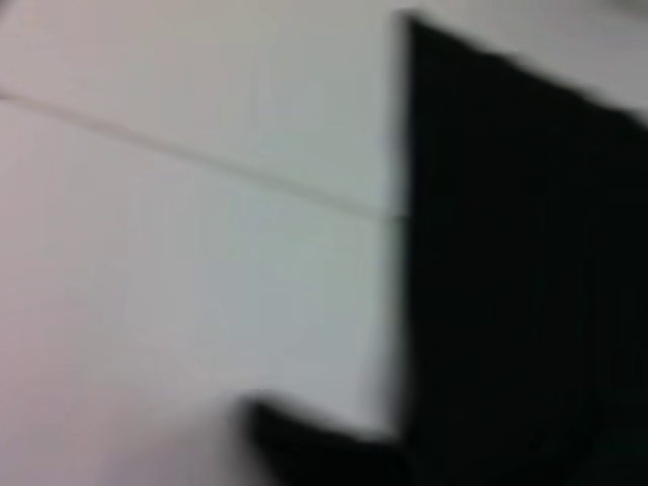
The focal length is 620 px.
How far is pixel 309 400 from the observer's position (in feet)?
0.94

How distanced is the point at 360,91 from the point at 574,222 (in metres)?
0.19

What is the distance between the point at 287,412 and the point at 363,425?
0.128 ft

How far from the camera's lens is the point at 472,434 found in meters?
0.31

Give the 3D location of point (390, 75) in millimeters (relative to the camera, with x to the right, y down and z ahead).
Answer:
(59, -139, 503)

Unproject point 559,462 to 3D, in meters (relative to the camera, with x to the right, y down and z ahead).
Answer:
(0.126, 0.113, 0.325)

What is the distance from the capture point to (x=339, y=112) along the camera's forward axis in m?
0.44

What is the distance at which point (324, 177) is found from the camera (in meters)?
0.39

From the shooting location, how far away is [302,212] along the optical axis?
362 mm

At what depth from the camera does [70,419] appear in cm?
23.7

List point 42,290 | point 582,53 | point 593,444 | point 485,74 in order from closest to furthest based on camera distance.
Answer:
1. point 42,290
2. point 593,444
3. point 485,74
4. point 582,53

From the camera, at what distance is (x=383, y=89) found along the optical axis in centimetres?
48.4

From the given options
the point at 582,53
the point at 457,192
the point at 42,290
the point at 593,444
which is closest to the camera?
the point at 42,290

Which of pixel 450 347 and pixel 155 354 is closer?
pixel 155 354

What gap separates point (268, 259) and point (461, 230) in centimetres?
15.2

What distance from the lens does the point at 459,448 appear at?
12.05 inches

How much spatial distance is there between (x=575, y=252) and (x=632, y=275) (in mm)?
49

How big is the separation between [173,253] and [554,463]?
22.3cm

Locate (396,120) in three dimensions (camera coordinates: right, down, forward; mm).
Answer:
(59, -94, 464)

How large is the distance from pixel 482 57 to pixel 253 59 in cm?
26.6

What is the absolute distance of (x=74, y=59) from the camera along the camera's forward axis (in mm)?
365

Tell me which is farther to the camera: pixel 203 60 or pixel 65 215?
pixel 203 60

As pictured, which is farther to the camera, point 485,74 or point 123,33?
point 485,74
